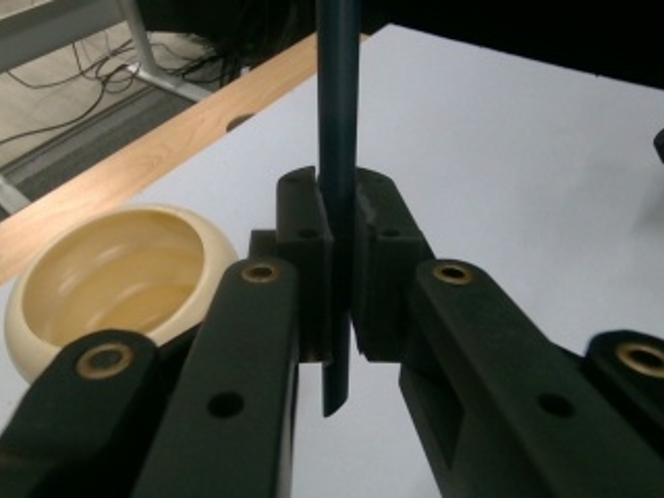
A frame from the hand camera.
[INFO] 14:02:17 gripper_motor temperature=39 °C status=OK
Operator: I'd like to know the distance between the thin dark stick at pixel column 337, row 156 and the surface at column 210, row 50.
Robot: about 87.5in
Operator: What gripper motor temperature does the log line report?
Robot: 39 °C
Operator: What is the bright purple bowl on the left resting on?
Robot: The bowl is cream, not purple; it's on a whitish tabletop.
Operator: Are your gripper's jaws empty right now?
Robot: No, they're holding a dark rod.
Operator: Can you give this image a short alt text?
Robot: Black robot gripper holding a dark rod above a pale table
